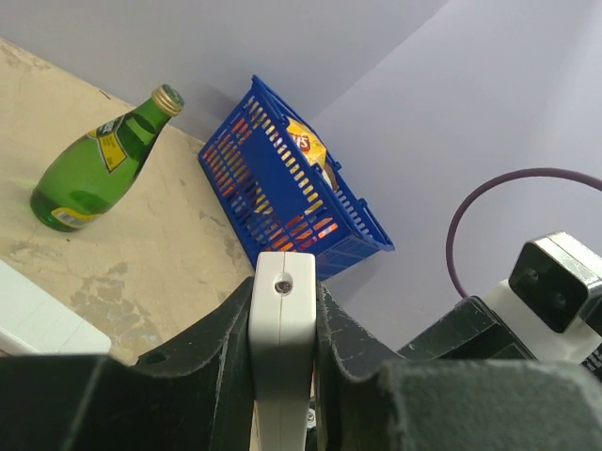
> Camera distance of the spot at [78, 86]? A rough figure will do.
The estimated depth of the spot at [78, 86] from the camera is 57 centimetres.
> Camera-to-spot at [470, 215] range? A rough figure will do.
The z-distance from the camera to the spot at [470, 215] is 79 centimetres.
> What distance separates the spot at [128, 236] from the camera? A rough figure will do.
The camera sees the spot at [128, 236] at a depth of 46 centimetres.
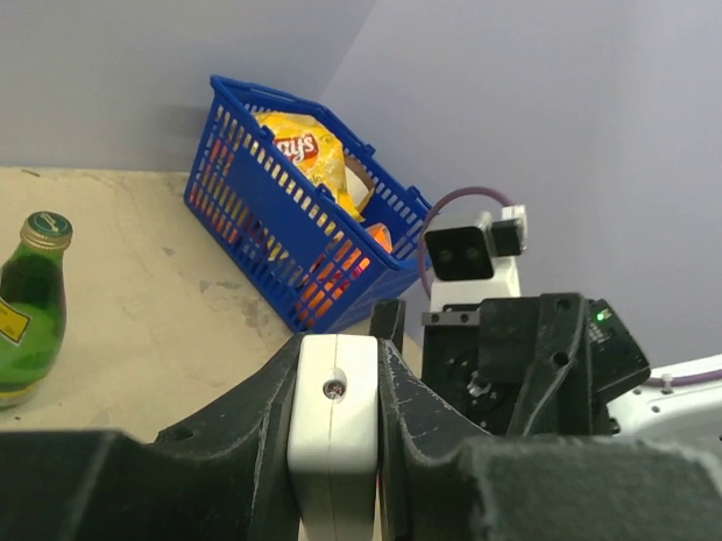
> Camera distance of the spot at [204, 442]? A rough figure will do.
The estimated depth of the spot at [204, 442] from the camera is 7 centimetres.
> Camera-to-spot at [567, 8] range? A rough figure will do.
The z-distance from the camera to the spot at [567, 8] is 67 centimetres.
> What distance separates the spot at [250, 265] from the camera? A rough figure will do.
The camera sees the spot at [250, 265] at a depth of 68 centimetres.
